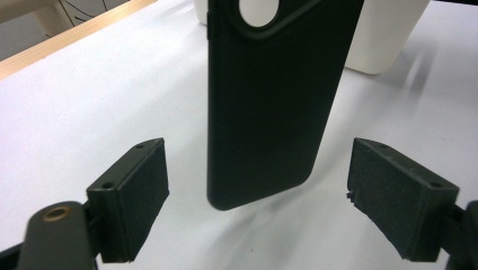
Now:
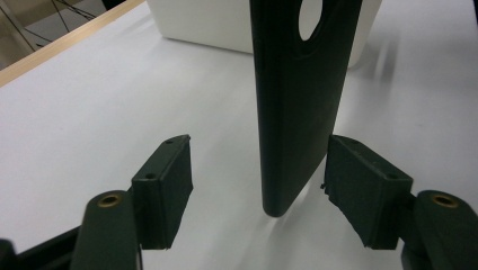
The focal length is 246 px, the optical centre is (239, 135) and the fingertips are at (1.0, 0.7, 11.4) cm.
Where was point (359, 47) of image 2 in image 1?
[393, 54]
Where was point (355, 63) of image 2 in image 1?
[387, 69]
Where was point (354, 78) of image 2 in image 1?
[383, 84]
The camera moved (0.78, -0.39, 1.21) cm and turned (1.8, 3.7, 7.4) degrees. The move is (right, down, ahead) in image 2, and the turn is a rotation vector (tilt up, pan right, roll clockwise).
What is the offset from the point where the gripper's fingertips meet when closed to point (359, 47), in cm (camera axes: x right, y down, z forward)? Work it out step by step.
In image 1: (393, 54)
Lens distortion: small
With the camera's turn undone = (393, 54) rotated by (-1.8, -3.7, -7.4) degrees = (360, 48)
Parallax in x = 360 − 359 = 1 px, too small to triangulate
Depth ≈ 24.2 cm
Right of the camera = (x − centre x) × depth / focal length = (359 − 239) × 24.2 / 246 = 11.8 cm
Down from the camera = (y − centre y) × depth / focal length = (47 − 135) × 24.2 / 246 = -8.7 cm
From the fingertips = (right, down, depth) − fingertips = (11.8, -8.7, 24.2) − (1.0, 0.7, 11.4) = (10.8, -9.4, 12.8) cm
Between the fingers? no
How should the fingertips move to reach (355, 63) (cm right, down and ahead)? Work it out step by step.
In image 1: (387, 69)
Lens distortion: small
With the camera's turn undone = (387, 69) rotated by (-1.8, -3.7, -7.4) degrees = (356, 63)
Parallax in x = 356 − 355 = 1 px, too small to triangulate
Depth ≈ 25.7 cm
Right of the camera ≈ 12.3 cm
Down from the camera ≈ -7.6 cm
From the fingertips = (right, down, depth) − fingertips = (12.3, -7.6, 25.7) − (1.0, 0.7, 11.4) = (11.3, -8.3, 14.3) cm
Between the fingers? no
